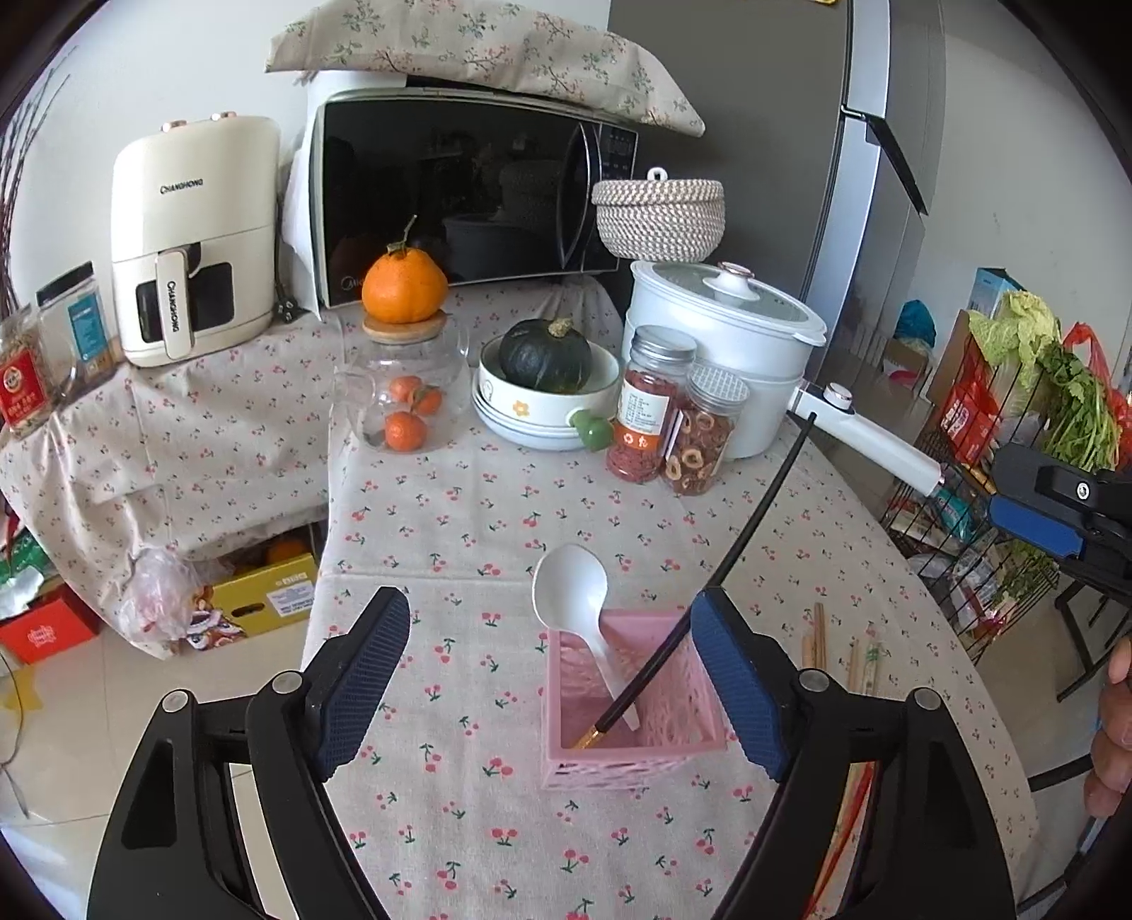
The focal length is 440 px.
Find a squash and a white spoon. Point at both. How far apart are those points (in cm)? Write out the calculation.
Squash: pixel (544, 356), depth: about 42.1 cm
White spoon: pixel (572, 586), depth: about 18.7 cm
Gap in the image plane: about 16.9 cm
Depth gap = 42.1 - 18.7 = 23.4 cm
Distance = sqrt(gap in the image plane^2 + depth gap^2) = sqrt(16.9^2 + 23.4^2) = 28.9 cm
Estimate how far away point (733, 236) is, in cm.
62.7
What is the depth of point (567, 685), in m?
0.25
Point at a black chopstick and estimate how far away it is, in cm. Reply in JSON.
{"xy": [607, 720], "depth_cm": 20.1}
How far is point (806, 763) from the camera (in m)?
0.05
